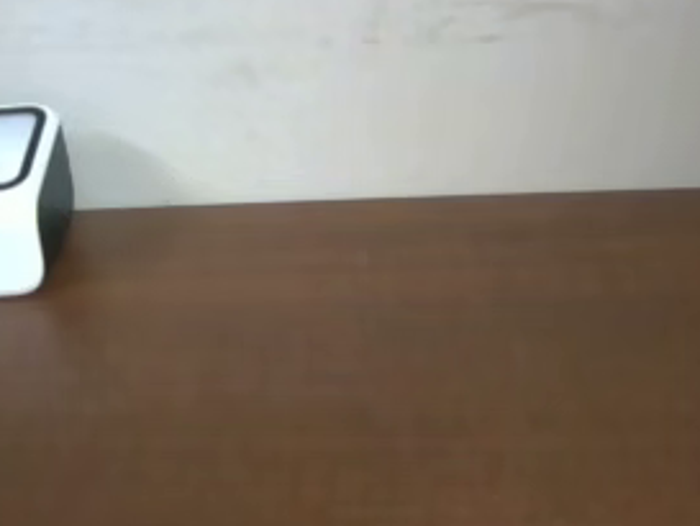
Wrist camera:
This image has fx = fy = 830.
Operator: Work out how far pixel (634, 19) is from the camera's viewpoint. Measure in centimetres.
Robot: 57.8 cm
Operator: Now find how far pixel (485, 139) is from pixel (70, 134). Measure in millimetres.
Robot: 307 mm
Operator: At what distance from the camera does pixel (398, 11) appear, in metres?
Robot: 0.575 m
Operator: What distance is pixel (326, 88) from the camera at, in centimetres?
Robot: 60.0 cm
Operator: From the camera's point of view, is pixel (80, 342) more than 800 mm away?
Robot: no
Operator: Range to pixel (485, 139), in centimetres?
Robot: 61.7 cm
